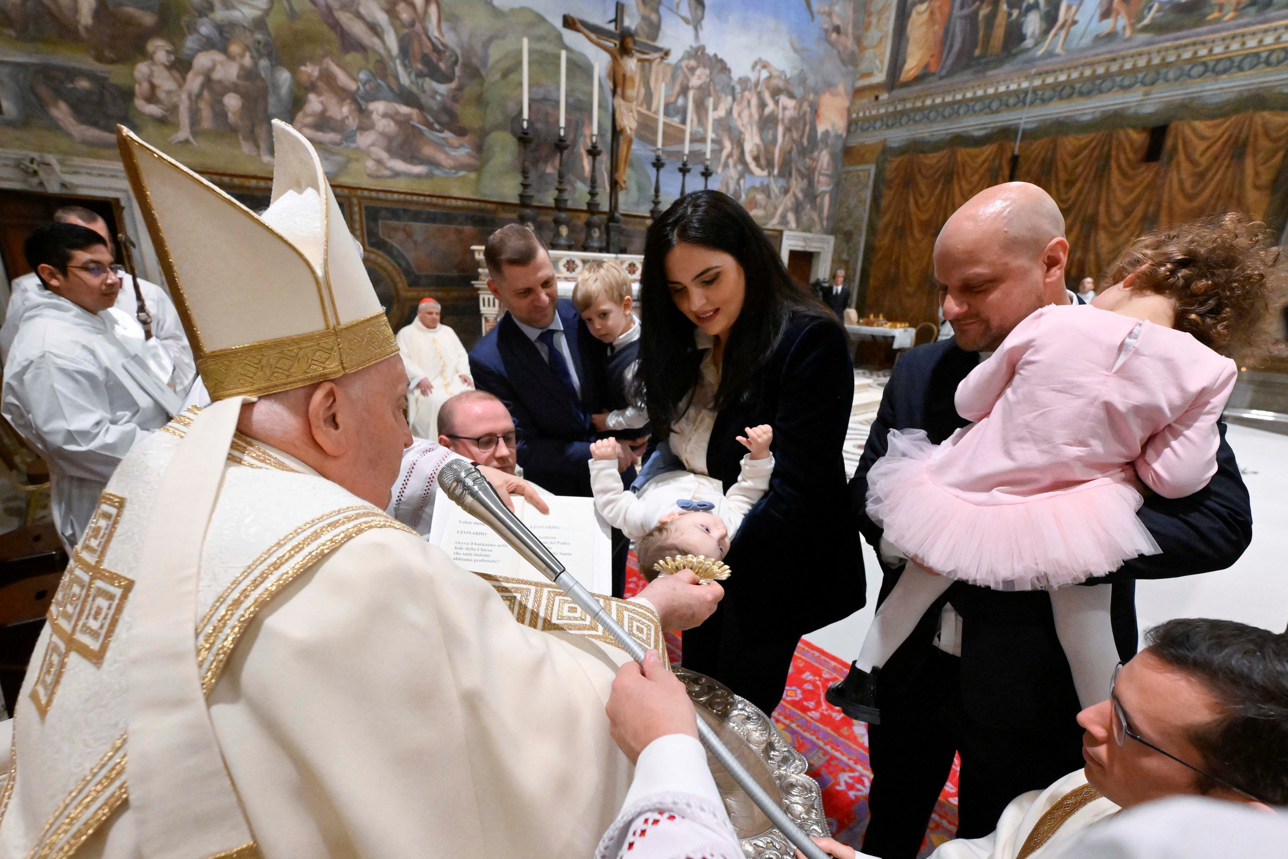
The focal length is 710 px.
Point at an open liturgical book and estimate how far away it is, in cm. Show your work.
Pixel: (552, 529)
Edges: (429, 529), (612, 547)
Size in pixels = √((612 − 429)² + (547 − 529)²) = 184 px
Actual size ≈ 44.2 cm
Depth = focal length × actual size / size in pixels = 710 × 44.2 / 184 = 170.6 cm
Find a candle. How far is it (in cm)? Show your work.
Pixel: (524, 81)
Edges: (524, 126), (526, 36)
Size in pixels = √((526 − 524)² + (126 − 36)²) = 90 px
Actual size ≈ 55.9 cm
Depth = focal length × actual size / size in pixels = 710 × 55.9 / 90 = 441.0 cm
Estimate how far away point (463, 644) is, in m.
1.154
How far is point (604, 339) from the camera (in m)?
2.302
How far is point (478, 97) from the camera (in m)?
5.622
